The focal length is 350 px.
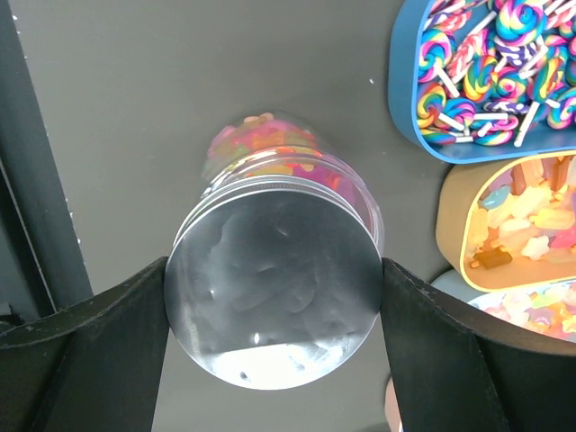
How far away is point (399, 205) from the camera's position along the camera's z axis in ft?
0.849

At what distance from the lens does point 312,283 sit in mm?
131

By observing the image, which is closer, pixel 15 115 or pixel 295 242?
pixel 295 242

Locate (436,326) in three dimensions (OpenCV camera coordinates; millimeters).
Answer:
(39, 28, 93)

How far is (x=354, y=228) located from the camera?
0.417 feet

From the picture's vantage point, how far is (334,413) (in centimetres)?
35.7

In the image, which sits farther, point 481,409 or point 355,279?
point 355,279

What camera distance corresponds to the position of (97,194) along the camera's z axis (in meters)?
0.224

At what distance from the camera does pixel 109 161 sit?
216 mm

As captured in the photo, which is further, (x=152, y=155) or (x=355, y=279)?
(x=152, y=155)

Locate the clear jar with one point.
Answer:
[270, 153]

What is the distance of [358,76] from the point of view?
0.215m

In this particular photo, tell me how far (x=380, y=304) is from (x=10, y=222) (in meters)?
0.236

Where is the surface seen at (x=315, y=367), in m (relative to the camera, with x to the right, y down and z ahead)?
(0.011, 0.058, 0.138)

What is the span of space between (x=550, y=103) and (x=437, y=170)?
0.076m

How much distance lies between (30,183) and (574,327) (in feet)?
1.486

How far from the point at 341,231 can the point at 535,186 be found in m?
0.206

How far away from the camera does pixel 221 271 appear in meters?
0.126
